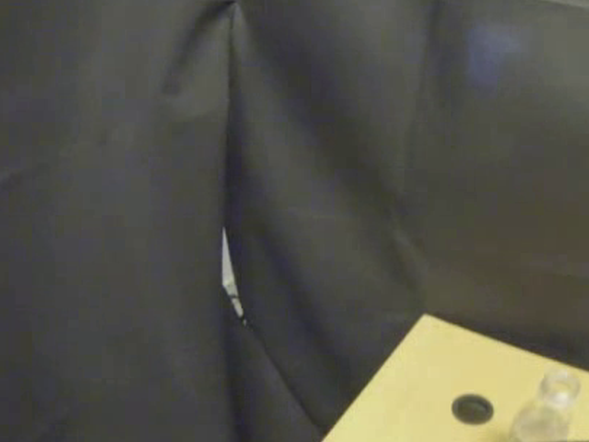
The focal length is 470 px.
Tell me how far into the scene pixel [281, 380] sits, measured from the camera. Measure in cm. ~102.8 cm
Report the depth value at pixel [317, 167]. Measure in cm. ~73.0 cm
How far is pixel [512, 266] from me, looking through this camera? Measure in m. ~0.591 m
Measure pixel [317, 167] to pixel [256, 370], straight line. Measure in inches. ~21.1 in
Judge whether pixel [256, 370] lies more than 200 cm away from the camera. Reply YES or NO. NO
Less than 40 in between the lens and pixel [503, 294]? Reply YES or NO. YES
